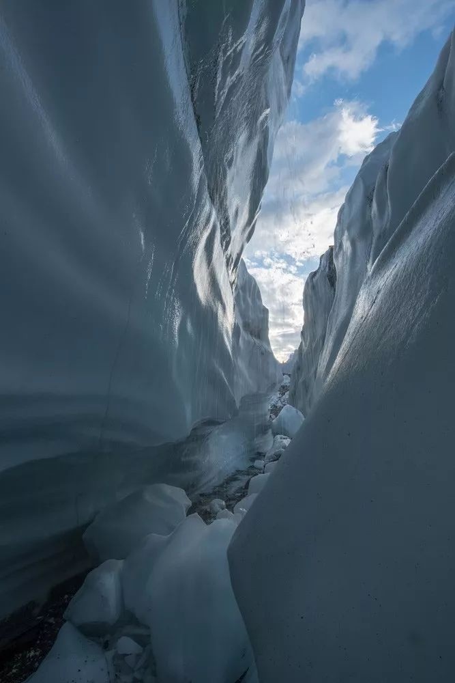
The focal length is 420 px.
> How far does the camera sit from the ice debris on floor at 97,599? Give it in m. A rough figure will do.
2.5 m
> How far away does the ice chunk at 136,520 sit from the point where this was shot? Give it in m. A rough figure will do.
3.3 m
> How far away from the viewer does point 389,533 sit? Give it in m. A rough figure will do.
1.5 m
> Tell me the distance between the camera and point 28,104. Give it in m. A rough figure will do.
2.1 m
> Can you tell how far point 89,146 is from the camera? Give it in m. A rough figure will do.
2.6 m
